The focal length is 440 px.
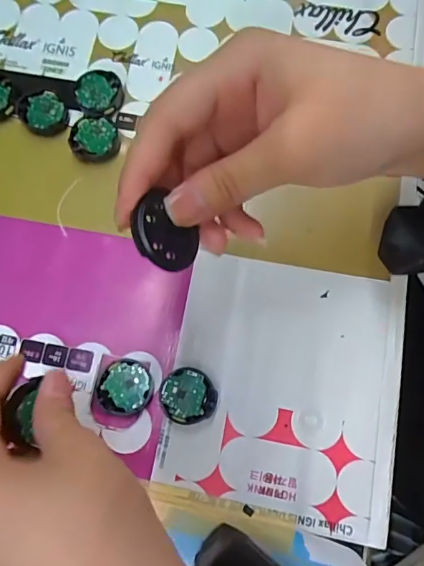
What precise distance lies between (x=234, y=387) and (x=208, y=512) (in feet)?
0.219

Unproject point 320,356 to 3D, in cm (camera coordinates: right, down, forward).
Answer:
(6.2, 4.2, 25.5)

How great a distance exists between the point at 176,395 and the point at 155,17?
0.258 metres

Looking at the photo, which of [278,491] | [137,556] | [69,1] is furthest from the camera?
[69,1]

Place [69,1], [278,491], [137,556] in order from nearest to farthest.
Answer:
1. [137,556]
2. [278,491]
3. [69,1]

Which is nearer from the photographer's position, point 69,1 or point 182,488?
point 182,488

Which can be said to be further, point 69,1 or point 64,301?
point 69,1

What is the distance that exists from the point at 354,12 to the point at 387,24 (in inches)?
0.96

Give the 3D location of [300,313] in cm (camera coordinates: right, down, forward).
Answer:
(5.2, 1.8, 26.0)

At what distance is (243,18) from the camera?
0.311m

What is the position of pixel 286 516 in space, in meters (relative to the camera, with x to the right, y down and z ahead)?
(0.040, 0.123, 0.234)

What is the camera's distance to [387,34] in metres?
0.305

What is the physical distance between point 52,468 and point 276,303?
15.5cm

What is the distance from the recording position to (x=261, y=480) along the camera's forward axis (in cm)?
24.0

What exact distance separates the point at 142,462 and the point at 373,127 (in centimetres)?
20.0

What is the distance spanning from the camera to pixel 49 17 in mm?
311

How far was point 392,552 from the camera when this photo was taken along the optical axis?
0.299m

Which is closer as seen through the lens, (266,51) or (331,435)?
(266,51)

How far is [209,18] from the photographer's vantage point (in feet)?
1.012

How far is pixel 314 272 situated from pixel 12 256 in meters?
0.184

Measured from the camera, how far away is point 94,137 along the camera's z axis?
278 millimetres

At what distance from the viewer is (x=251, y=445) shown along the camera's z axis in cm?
24.5

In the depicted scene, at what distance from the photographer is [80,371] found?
25.6 centimetres
